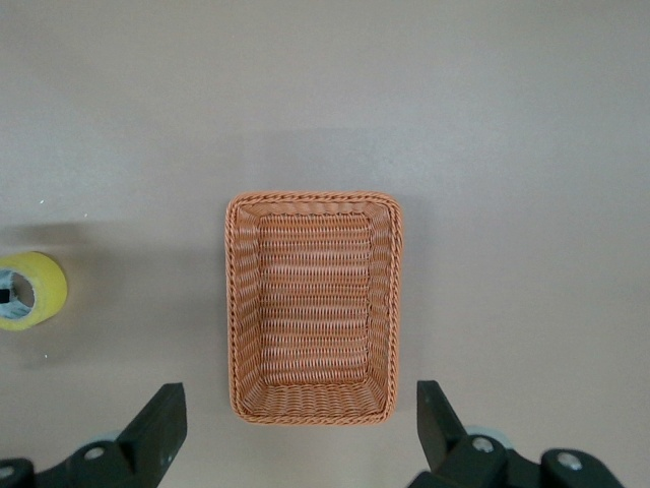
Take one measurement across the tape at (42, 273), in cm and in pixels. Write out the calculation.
Physical size ≈ 11.1 cm
Edges: (33, 252), (33, 325)
Size in the image = 325 - 252 = 73 px
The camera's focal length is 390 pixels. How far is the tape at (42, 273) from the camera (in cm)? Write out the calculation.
Distance from the camera = focal length * physical size / size in the image = 390 * 11.1 / 73 = 59.3 cm
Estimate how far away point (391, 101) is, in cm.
57.4
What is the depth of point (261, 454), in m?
0.649
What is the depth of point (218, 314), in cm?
62.2
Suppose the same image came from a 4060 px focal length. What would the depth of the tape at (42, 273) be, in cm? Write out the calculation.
Distance from the camera = focal length * physical size / size in the image = 4060 * 11.1 / 73 = 617.3 cm
